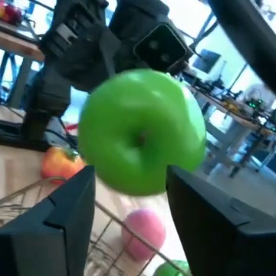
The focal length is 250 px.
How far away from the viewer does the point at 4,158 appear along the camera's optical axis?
0.47m

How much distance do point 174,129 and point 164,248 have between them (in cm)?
40.8

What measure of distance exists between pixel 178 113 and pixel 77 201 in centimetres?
8.0

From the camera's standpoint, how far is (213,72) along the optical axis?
4.62m

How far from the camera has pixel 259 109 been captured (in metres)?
3.92

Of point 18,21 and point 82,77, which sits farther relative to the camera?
point 18,21

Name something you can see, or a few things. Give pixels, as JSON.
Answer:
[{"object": "rim wire", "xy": [119, 221]}]

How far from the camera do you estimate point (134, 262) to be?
0.41 metres

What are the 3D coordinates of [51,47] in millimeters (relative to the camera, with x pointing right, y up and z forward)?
(-79, 83, 223)

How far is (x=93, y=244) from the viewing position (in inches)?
15.51

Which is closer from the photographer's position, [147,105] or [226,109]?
[147,105]

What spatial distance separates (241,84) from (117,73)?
14.924ft

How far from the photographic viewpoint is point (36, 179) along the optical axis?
1.536 ft

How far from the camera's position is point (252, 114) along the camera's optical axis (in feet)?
12.43

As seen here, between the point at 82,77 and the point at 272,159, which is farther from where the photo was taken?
the point at 272,159

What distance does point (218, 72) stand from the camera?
4593mm

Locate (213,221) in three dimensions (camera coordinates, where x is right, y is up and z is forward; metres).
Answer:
(0.020, -0.023, 0.071)

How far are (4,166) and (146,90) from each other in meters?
0.41
